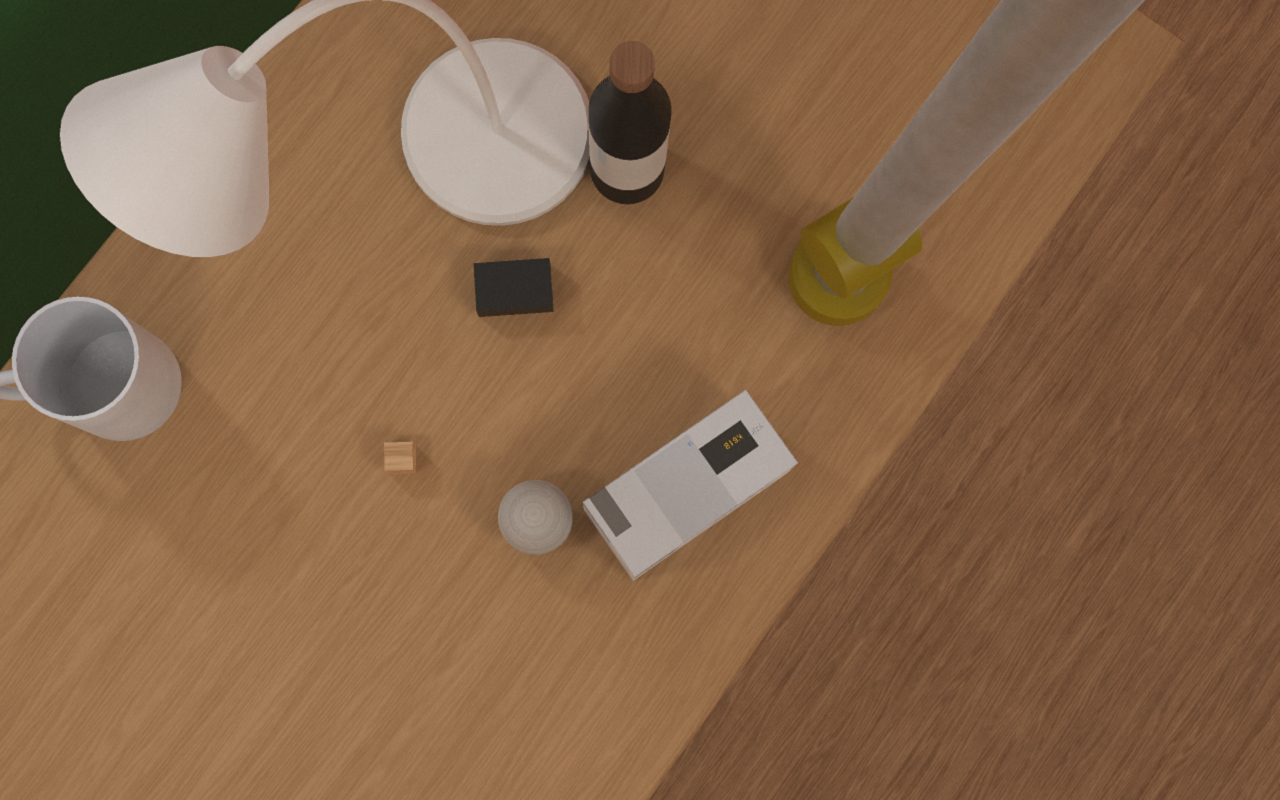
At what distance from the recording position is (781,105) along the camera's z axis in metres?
1.262

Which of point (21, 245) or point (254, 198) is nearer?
point (254, 198)

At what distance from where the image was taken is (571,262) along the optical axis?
4.061 feet

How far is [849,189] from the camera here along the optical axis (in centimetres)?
125.2

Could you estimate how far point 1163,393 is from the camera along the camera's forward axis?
2.088 m

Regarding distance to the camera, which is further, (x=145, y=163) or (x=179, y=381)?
(x=179, y=381)

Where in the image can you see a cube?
[399,457]

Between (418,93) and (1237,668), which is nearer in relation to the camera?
(418,93)

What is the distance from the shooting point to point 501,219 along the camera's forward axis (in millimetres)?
1226

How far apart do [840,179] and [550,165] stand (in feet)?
0.769

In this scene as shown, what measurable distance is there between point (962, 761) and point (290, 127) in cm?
123.8

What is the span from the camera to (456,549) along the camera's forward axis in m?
1.200

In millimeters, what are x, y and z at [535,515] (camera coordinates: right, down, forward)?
(-77, 86, 1149)

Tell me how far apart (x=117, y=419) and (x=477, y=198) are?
32.1 cm

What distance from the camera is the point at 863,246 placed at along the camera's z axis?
1051 mm

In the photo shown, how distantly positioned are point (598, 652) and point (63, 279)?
998 mm

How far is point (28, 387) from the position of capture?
3.652 feet

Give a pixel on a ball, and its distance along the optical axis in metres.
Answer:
(535,517), 1.149 metres

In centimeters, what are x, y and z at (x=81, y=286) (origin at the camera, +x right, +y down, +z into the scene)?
(-44.1, -9.0, 122.6)
